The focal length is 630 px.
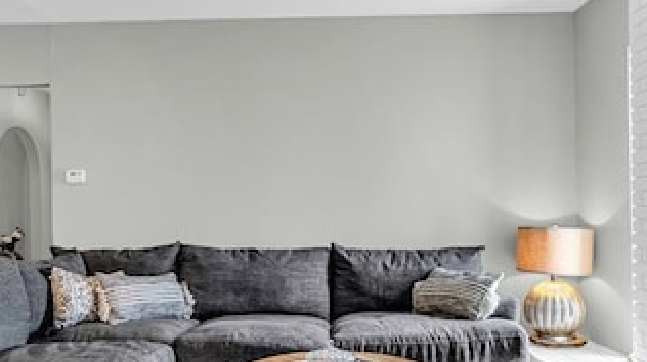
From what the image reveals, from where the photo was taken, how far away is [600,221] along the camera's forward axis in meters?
3.95

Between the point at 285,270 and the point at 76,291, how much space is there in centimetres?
121

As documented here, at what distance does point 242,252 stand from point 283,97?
3.80 feet

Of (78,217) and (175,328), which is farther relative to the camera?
(78,217)

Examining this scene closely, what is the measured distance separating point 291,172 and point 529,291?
5.94 feet

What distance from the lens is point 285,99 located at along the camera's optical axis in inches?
174

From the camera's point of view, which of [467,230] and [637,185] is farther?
[467,230]

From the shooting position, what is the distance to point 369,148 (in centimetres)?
440

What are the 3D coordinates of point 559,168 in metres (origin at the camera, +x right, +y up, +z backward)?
(1.63, 0.08, -4.33)

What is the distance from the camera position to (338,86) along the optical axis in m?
4.42

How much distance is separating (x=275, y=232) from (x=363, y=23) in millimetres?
1577

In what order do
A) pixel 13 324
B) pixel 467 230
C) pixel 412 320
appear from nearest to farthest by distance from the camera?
pixel 13 324 → pixel 412 320 → pixel 467 230

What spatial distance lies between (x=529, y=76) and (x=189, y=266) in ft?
8.65

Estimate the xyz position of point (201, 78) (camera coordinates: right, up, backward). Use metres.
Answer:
(-0.85, 0.71, -4.44)

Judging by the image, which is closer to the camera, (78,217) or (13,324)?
(13,324)

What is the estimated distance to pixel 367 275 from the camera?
12.7ft

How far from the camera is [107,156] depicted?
14.4ft

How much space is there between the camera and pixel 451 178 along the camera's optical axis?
437 cm

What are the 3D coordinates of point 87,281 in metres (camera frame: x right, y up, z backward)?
(-1.33, -0.57, -3.49)

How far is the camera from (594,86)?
405 centimetres

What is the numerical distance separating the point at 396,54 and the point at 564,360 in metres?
2.29

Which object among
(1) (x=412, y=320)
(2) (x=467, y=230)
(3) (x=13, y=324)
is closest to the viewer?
(3) (x=13, y=324)

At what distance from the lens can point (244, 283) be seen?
12.5 ft
